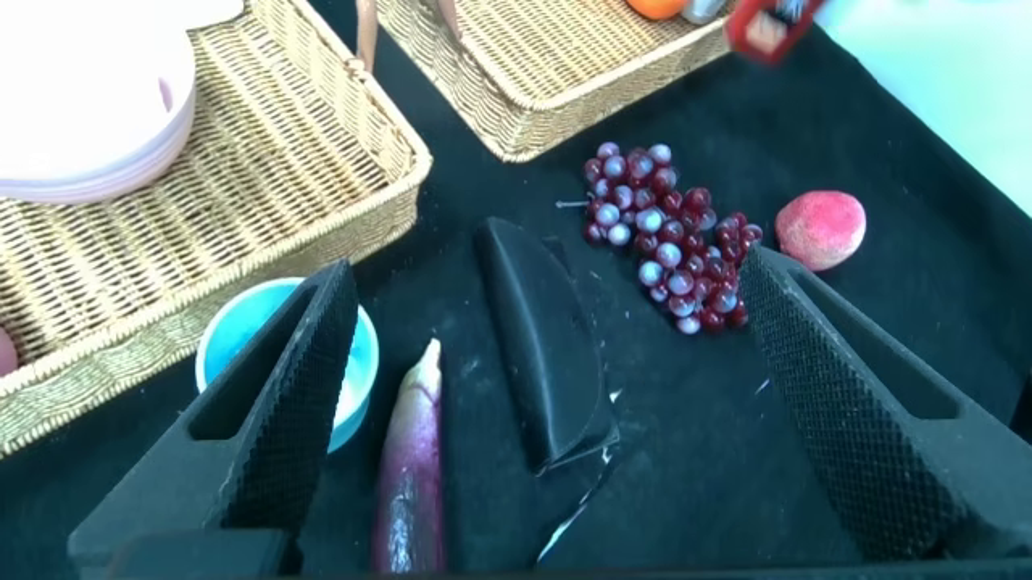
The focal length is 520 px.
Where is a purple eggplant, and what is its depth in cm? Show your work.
Pixel: (410, 526)
Edge pixels: (382, 457), (439, 456)
Size in pixels = sqrt((439 - 382)**2 + (457 - 456)**2) = 57 px
True size ~ 3.2 cm
Depth = focal length * true size / size in pixels = 520 * 3.2 / 57 = 29.2 cm
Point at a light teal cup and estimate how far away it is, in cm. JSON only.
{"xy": [252, 306], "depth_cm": 24.9}
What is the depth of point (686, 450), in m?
0.375
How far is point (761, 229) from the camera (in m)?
0.493
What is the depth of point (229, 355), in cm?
25.0
